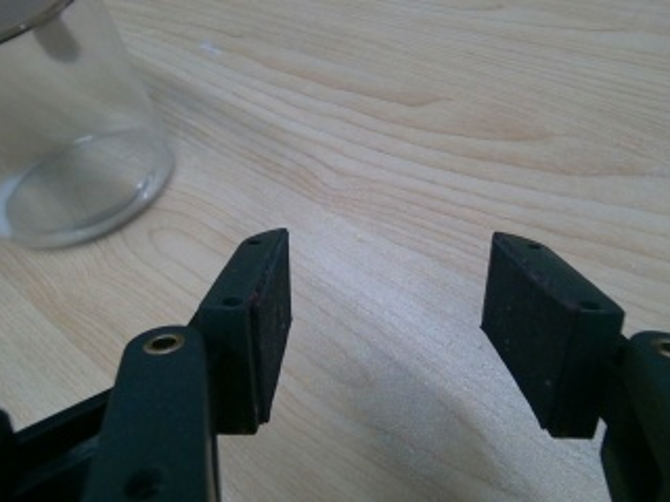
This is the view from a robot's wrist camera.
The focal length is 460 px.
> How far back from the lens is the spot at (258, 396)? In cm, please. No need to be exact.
8cm
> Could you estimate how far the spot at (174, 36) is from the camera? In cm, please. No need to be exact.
28cm
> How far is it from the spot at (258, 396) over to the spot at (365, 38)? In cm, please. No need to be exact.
23cm
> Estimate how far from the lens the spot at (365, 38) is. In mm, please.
252mm
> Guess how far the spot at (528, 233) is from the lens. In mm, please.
157mm
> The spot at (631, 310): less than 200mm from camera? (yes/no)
Yes
